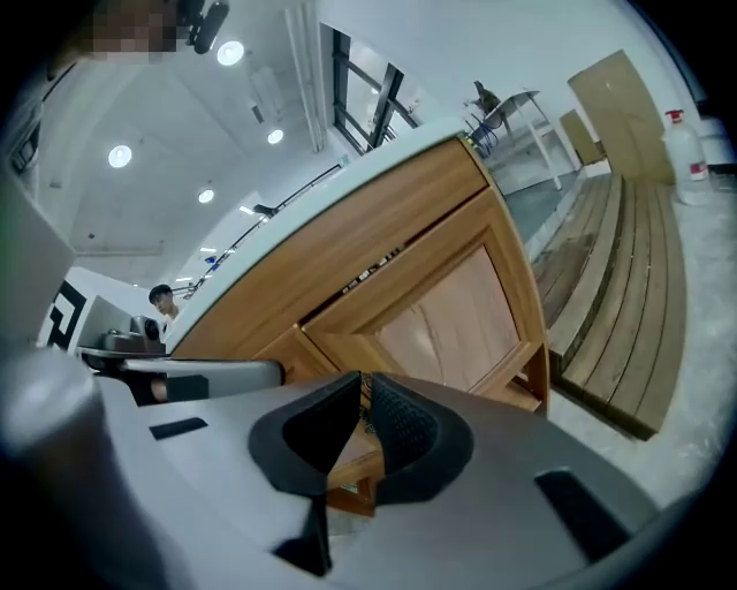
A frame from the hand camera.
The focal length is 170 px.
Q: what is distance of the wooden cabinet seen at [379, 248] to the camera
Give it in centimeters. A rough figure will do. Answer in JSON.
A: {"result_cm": 17}
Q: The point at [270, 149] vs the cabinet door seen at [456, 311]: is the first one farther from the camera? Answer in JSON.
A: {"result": true}
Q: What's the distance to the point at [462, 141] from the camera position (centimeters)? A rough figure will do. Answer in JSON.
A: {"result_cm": 16}
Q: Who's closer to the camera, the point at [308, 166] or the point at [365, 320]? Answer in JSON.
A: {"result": "point at [365, 320]"}
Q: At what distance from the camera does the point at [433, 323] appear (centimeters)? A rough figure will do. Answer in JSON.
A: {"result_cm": 19}
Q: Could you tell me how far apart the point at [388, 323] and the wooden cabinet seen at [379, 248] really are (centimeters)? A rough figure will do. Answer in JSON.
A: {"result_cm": 8}
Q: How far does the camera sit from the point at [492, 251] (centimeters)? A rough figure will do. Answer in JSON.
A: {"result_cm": 18}
